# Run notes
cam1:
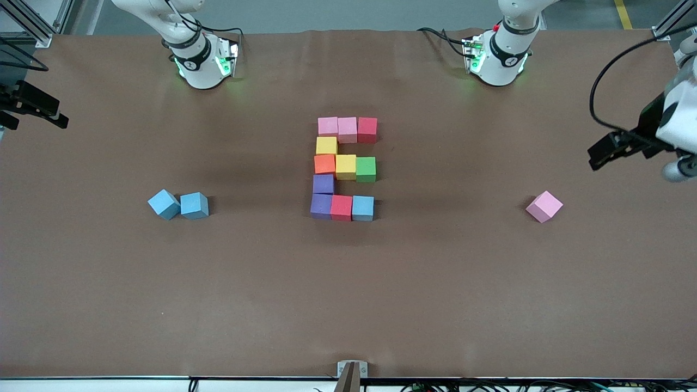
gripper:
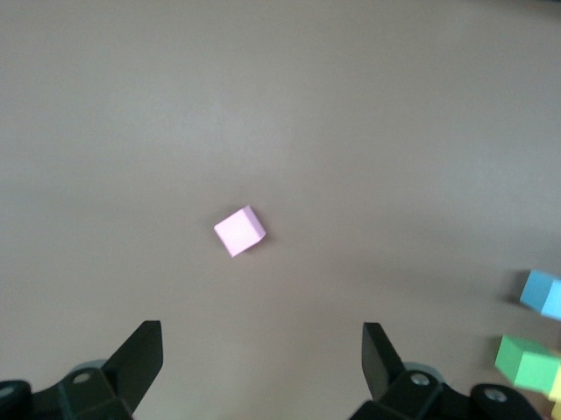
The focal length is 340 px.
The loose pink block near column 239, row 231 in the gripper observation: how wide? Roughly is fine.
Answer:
3 inches
